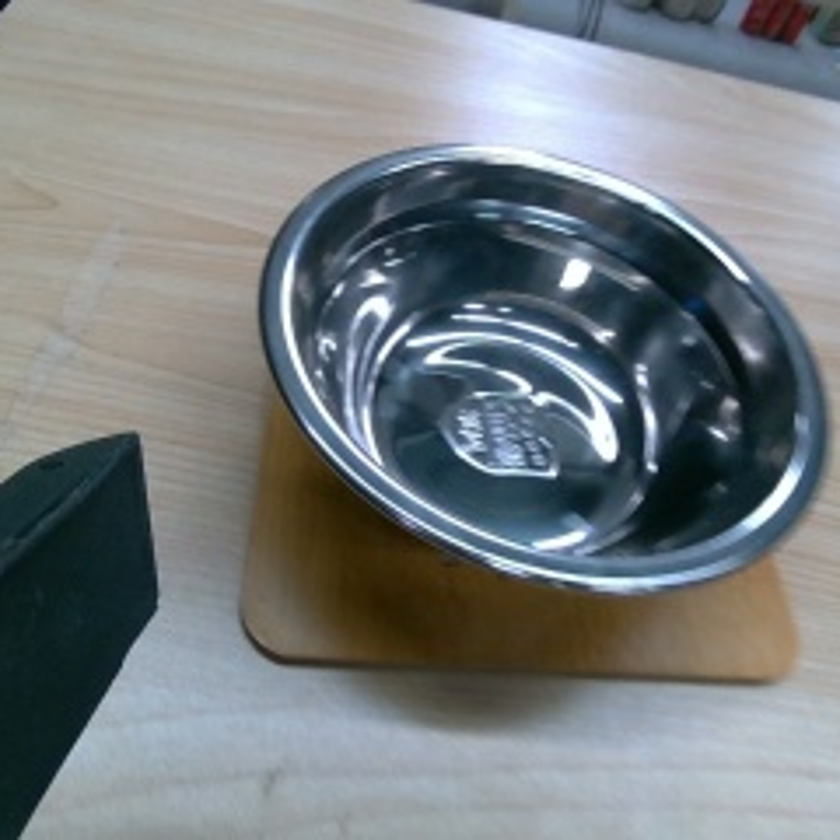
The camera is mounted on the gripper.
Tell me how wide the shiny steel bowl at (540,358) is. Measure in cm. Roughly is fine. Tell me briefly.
13 centimeters
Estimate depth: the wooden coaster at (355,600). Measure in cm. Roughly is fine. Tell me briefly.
Roughly 18 centimeters.
